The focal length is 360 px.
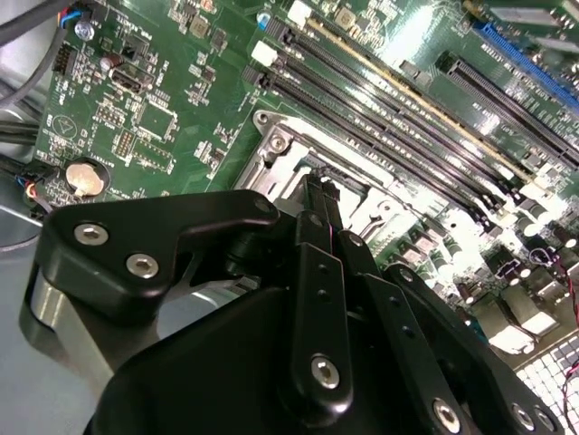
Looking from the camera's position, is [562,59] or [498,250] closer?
[562,59]

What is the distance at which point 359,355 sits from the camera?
82 mm

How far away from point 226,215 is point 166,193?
0.113 meters

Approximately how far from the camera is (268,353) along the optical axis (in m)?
0.072

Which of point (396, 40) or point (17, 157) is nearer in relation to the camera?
point (396, 40)

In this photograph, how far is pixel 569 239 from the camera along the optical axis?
0.655 ft

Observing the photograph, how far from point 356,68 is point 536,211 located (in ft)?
0.431

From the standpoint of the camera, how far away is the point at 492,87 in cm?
15.8

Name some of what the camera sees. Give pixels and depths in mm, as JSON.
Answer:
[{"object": "cover", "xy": [288, 149], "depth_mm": 179}]

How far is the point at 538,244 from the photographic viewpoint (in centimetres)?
20.8

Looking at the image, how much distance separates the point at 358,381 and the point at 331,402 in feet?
0.055

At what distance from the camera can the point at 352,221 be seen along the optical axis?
202mm

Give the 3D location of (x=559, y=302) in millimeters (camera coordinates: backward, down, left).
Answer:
(-217, 54, -166)

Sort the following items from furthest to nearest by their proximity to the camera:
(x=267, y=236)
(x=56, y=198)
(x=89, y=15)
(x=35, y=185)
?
(x=56, y=198)
(x=35, y=185)
(x=89, y=15)
(x=267, y=236)

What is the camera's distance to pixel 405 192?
19.7cm

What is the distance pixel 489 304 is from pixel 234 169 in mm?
187

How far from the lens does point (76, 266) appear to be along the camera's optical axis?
6.7cm

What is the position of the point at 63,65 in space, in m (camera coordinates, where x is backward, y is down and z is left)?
(-0.163, -0.068, 0.103)
